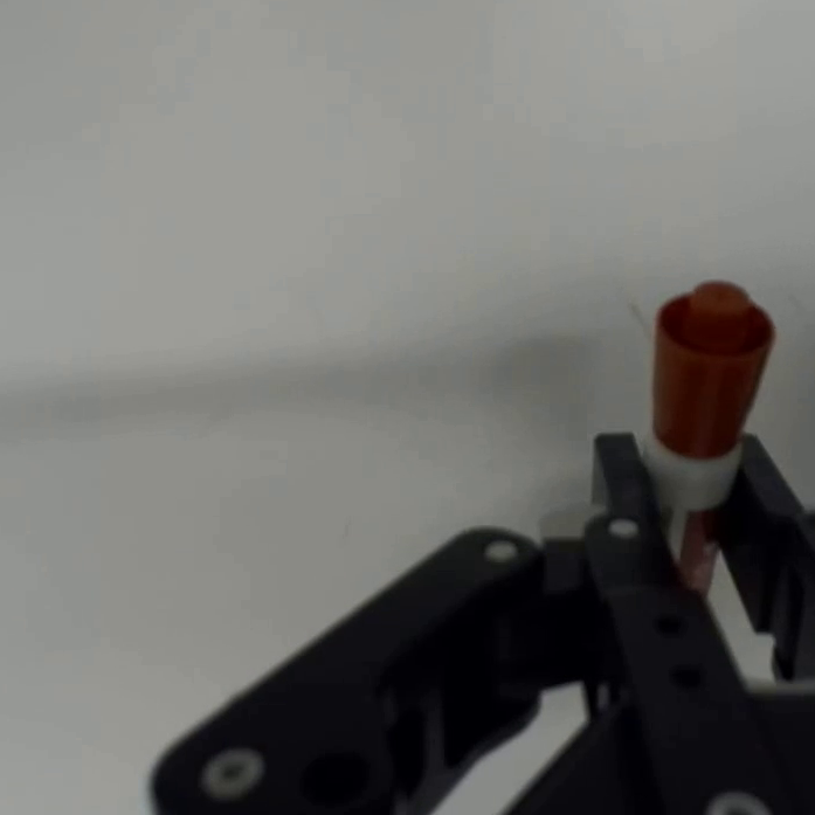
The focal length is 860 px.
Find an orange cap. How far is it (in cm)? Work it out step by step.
Position in the image: (717, 331)
Endpoints: (655, 367), (762, 372)
Size in the image = sqrt((762 - 655)**2 + (372 - 367)**2) = 107 px
Physical size ~ 1.6 cm
Depth = focal length * physical size / size in the image = 860 * 1.6 / 107 = 12.9 cm
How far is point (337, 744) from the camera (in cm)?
8.6
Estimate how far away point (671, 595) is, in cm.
10.3
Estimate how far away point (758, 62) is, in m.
0.18
